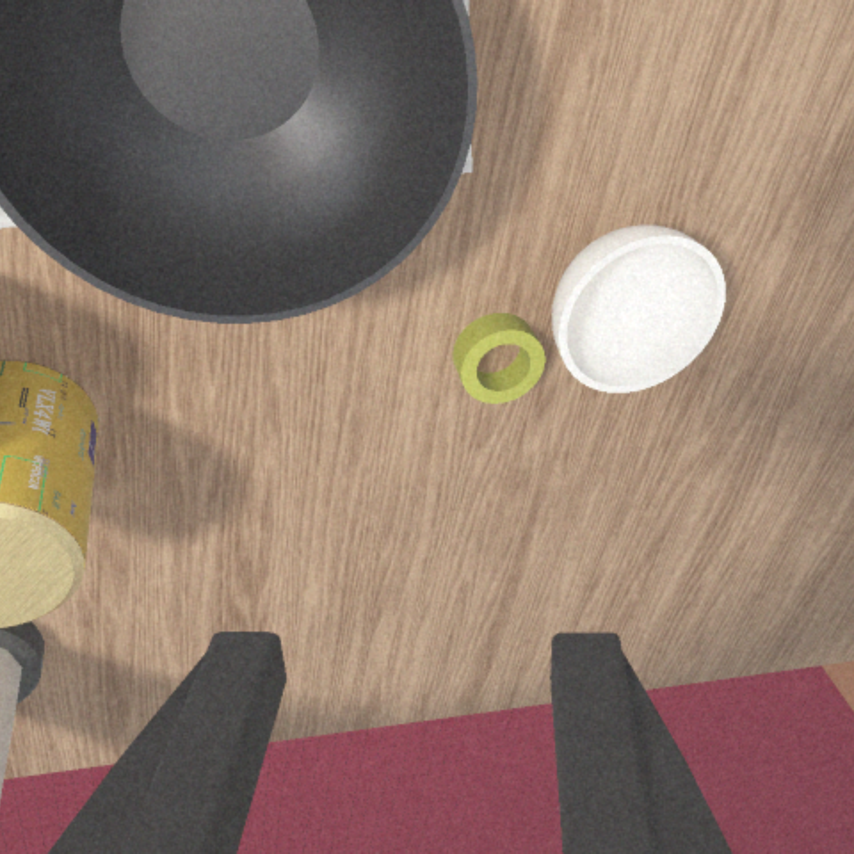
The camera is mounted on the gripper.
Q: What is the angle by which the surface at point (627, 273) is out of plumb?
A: about 90°
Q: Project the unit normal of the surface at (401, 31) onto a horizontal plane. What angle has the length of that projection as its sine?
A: about 52°
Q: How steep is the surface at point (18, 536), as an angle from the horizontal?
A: about 0°
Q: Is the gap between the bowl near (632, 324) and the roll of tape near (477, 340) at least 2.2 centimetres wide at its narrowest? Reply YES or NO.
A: NO
